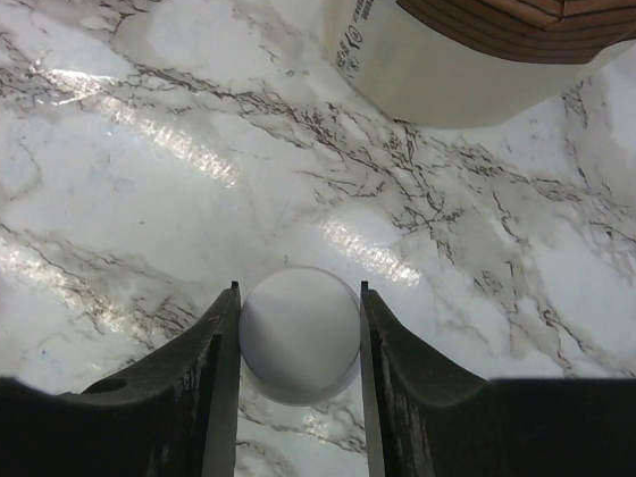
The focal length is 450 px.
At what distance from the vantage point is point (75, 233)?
22.2 centimetres

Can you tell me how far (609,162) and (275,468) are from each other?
0.24 m

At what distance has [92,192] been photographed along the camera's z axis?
22.3cm

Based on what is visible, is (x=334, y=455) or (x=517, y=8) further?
(x=334, y=455)

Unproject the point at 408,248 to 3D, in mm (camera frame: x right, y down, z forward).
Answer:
(47, 5, 230)

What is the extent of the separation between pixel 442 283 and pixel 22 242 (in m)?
0.21

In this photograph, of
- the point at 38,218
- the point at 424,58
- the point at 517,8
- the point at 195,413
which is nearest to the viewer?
the point at 195,413

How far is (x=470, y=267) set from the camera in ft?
0.76

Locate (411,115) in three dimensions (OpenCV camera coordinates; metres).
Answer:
(0.046, -0.060, 0.218)

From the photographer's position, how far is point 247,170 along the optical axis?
0.23 m

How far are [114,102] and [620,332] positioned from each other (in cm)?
29.1

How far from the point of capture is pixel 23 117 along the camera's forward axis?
222mm

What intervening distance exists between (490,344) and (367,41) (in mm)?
161

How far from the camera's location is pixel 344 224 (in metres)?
0.23

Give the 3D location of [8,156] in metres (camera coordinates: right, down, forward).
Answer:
(-0.154, -0.041, 0.221)

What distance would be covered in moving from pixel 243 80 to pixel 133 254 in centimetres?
10.4

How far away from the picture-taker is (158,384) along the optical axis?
0.247 ft

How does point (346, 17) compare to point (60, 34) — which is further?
point (60, 34)

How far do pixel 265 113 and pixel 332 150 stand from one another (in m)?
0.04

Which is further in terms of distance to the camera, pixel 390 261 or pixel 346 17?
pixel 390 261

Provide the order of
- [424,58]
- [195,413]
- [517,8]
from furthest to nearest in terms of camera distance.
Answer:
1. [424,58]
2. [517,8]
3. [195,413]

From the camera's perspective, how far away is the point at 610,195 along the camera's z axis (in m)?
0.24

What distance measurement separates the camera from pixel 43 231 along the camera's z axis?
0.22 meters
